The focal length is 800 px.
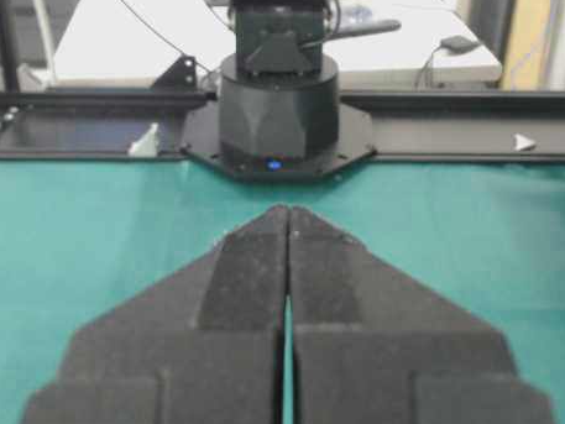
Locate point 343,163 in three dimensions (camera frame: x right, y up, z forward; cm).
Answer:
(5.9, 4.7, 78.6)

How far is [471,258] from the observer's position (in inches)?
26.62

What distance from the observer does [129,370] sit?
0.086 metres

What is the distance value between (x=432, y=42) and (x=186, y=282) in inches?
43.53

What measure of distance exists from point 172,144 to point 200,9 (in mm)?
486

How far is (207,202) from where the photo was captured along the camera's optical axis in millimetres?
748

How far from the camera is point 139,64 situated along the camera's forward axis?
106.0 cm

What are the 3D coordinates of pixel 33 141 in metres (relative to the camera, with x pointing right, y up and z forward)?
(-0.264, 0.075, 0.856)

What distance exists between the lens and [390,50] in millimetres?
1133

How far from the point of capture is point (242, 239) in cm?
12.9

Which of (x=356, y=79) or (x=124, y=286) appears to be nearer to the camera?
(x=124, y=286)

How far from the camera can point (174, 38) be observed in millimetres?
1152

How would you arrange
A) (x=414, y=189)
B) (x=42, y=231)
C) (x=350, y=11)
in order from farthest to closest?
(x=350, y=11) > (x=414, y=189) > (x=42, y=231)

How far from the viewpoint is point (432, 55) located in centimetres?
109.6

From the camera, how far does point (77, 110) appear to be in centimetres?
92.4

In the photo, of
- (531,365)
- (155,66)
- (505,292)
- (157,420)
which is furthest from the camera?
(155,66)

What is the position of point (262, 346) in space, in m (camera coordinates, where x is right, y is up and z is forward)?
(-0.002, -0.016, 0.096)

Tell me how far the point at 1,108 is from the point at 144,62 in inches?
8.37

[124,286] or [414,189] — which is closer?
[124,286]

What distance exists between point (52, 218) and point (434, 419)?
0.678 metres

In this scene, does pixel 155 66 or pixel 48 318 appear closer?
pixel 48 318

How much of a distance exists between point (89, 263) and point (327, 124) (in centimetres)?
27.6

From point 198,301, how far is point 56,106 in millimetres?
876
